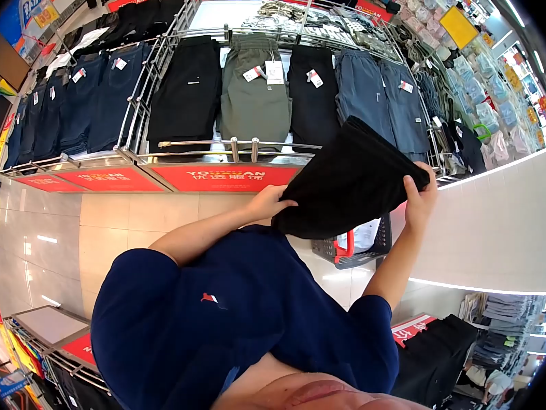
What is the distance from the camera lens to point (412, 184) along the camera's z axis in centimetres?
30.4

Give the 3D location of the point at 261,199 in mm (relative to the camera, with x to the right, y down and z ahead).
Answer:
(-27, -13, 490)

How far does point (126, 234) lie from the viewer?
130.3 centimetres

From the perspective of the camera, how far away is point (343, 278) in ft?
5.075

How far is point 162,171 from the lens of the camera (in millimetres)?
930

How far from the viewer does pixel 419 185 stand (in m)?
0.300

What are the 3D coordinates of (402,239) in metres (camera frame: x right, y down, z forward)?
(0.265, 0.069, 0.367)

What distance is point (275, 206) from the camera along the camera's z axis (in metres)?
0.507

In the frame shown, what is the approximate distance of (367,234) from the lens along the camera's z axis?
1.134 metres

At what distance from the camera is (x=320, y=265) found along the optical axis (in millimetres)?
1618

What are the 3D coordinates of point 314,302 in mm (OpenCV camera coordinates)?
(73, 166, 326)

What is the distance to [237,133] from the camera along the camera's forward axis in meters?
0.744

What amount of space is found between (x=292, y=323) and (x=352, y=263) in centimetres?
89.4
